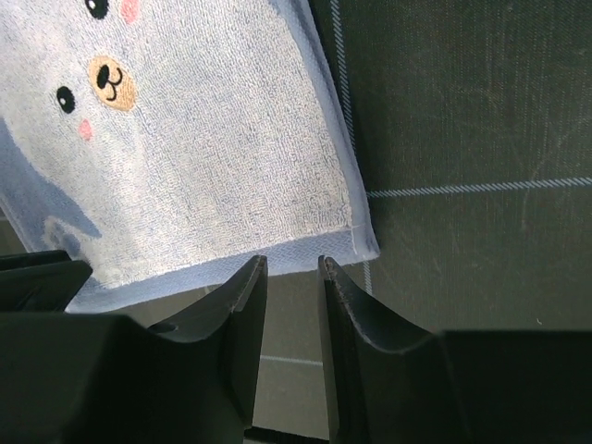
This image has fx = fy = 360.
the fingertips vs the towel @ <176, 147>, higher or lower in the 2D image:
lower
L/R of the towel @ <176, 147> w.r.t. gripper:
left
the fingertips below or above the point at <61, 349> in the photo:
above
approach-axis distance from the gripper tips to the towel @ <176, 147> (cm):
6.8
